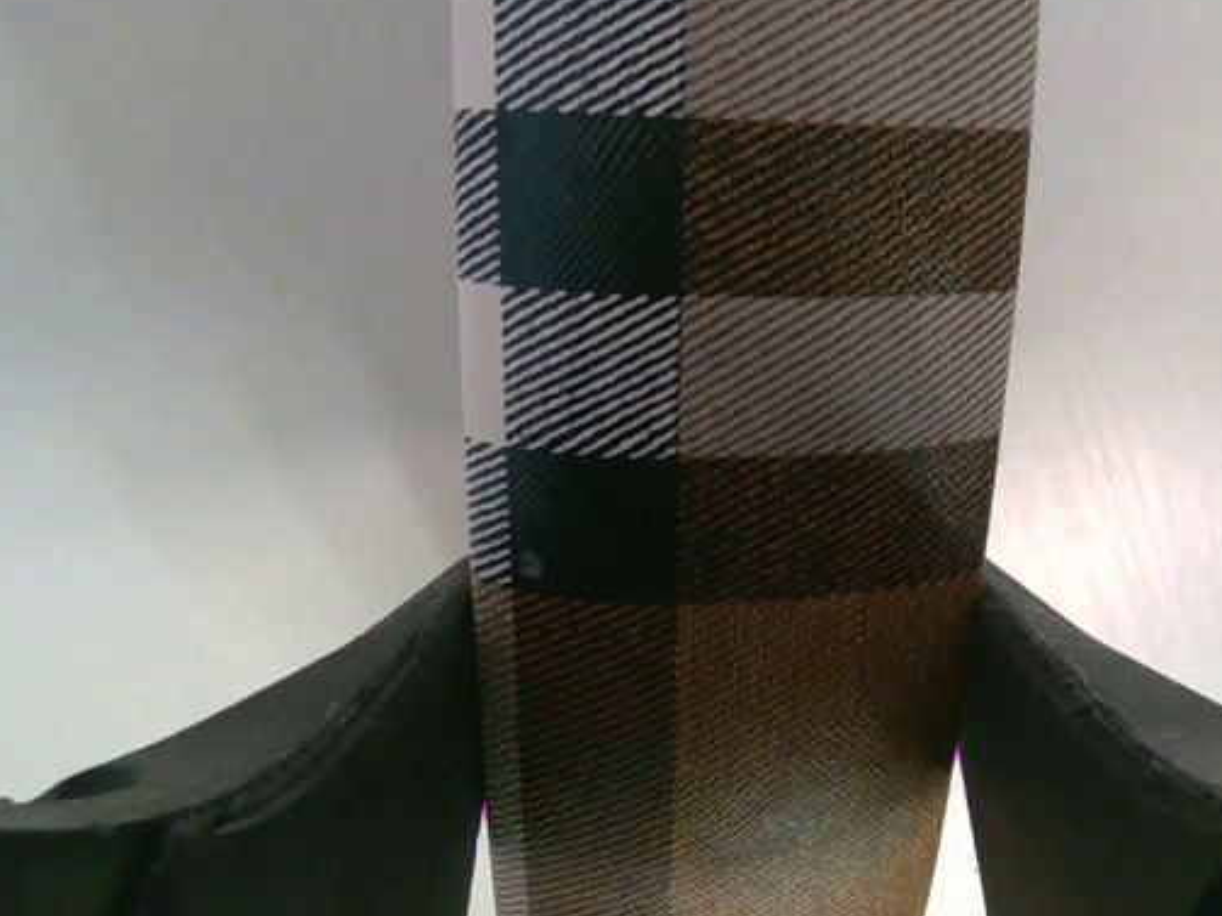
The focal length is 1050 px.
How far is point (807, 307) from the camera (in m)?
0.107
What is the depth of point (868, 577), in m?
0.118
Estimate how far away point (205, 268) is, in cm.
15.7
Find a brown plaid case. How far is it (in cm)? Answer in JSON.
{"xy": [744, 30], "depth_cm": 9.8}
